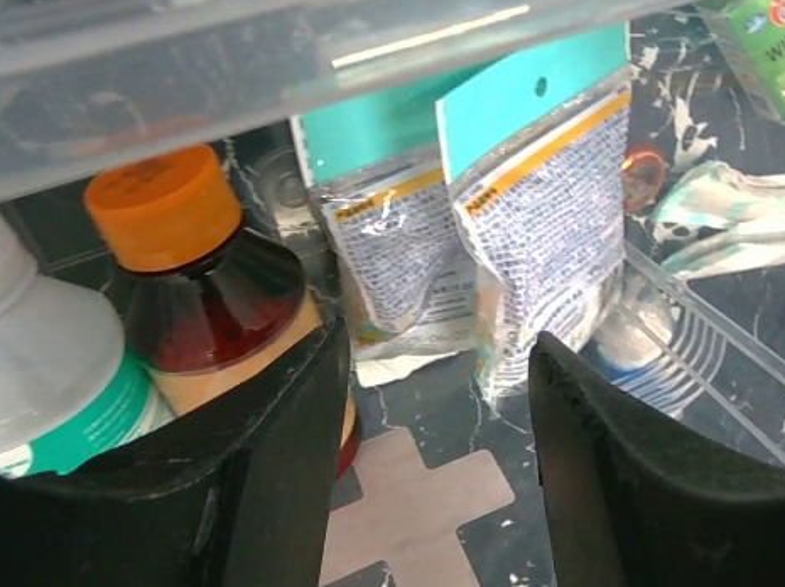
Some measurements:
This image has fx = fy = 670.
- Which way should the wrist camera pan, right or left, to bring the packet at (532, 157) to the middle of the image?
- Right.
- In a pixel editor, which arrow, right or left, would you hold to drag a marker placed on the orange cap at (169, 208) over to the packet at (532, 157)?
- Right.
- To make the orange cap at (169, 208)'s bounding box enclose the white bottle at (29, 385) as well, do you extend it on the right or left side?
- Left.
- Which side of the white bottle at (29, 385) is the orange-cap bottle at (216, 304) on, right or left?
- Right.
